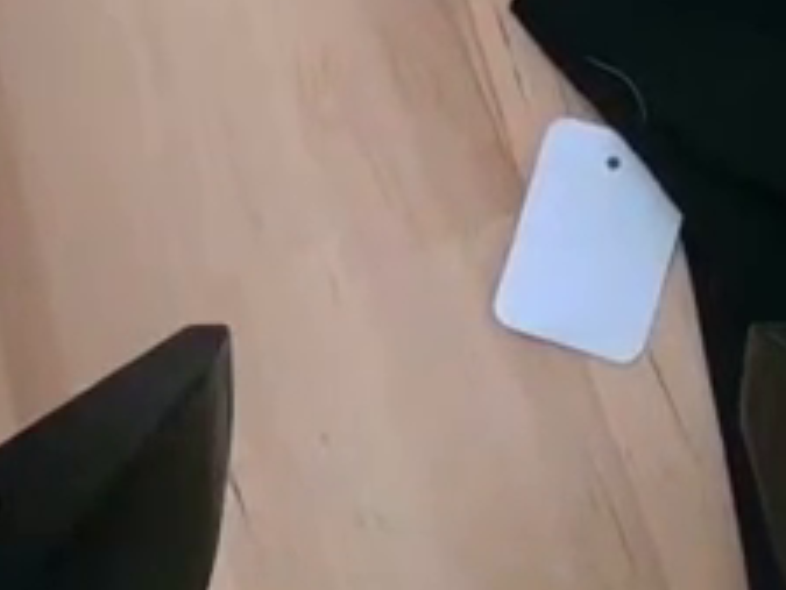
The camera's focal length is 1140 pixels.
Side to side, the width of the small white tag is about 35mm.
The longest measurement of the small white tag is around 50mm.
The distance from the camera to the small white tag is 264mm.
